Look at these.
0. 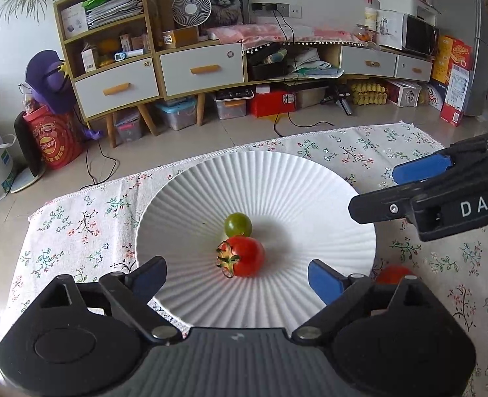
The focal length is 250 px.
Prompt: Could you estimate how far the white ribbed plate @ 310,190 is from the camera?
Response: 25.3 centimeters

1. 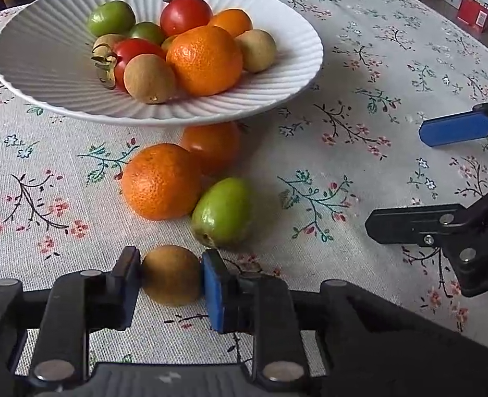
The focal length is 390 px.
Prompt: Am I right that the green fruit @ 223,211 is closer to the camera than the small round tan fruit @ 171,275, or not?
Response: no

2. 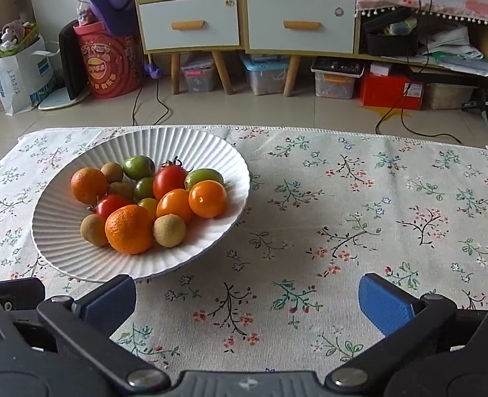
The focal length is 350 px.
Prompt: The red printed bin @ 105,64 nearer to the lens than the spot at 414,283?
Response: no

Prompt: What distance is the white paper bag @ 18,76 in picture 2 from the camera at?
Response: 127.3 centimeters

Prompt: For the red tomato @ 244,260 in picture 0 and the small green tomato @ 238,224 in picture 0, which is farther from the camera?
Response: the small green tomato

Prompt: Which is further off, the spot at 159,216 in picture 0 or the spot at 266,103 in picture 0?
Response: the spot at 266,103 in picture 0

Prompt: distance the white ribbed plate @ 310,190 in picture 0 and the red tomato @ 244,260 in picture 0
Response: 11.1 centimeters

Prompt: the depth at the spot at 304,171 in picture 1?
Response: 21.5 centimeters

